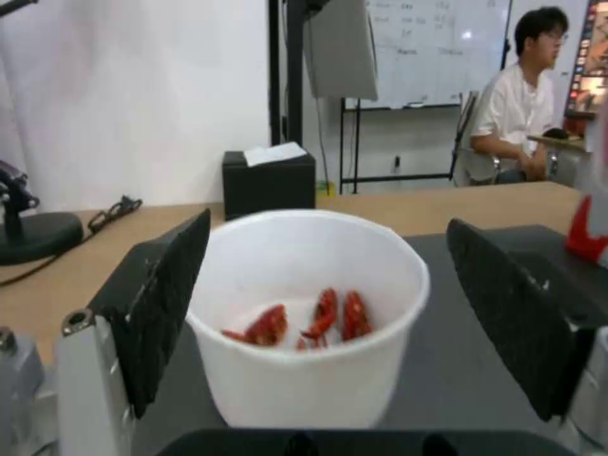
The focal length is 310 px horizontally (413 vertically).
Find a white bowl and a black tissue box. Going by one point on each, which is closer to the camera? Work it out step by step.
White bowl: at (269, 258), depth ≈ 39.8 cm
Black tissue box: at (279, 184), depth ≈ 67.4 cm
Comparison: 39.8 < 67.4
Closer: white bowl
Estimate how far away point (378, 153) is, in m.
3.153
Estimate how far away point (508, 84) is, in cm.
192.8
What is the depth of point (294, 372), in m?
0.212
